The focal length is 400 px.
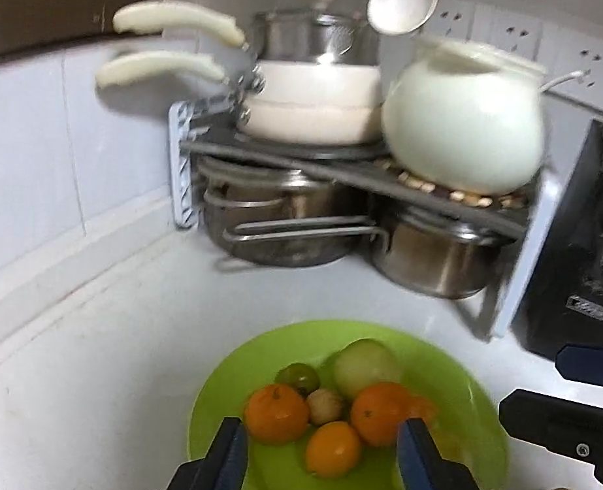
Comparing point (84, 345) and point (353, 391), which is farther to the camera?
point (84, 345)

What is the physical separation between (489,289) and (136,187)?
1.436ft

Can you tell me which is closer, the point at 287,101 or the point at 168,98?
the point at 287,101

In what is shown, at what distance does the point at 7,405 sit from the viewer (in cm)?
25.0

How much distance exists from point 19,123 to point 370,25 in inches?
13.94

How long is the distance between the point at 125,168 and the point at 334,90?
9.65 inches

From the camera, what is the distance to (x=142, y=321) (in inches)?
13.99

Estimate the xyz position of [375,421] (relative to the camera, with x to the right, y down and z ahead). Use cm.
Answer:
(4.4, 10.2, 21.6)

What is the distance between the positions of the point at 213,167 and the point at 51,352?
241 mm

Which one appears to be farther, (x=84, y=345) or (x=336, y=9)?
(x=336, y=9)

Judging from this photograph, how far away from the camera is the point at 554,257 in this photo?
33.5cm

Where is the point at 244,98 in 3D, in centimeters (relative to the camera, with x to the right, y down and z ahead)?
(-6.1, -15.8, 40.9)

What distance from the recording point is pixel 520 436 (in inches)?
4.53

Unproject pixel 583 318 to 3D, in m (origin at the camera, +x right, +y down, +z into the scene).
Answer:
(0.265, 0.057, 0.306)

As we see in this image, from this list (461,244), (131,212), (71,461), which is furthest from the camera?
(131,212)

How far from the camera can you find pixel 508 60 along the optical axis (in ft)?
0.853

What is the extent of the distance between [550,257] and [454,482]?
0.345 meters

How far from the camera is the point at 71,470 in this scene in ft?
0.693

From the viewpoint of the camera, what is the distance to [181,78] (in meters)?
0.453

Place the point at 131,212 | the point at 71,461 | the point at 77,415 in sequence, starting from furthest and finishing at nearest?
the point at 131,212 → the point at 77,415 → the point at 71,461

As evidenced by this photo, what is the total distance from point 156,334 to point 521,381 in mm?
336

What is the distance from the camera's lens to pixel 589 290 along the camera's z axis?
29.9cm

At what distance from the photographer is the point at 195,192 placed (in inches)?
19.26
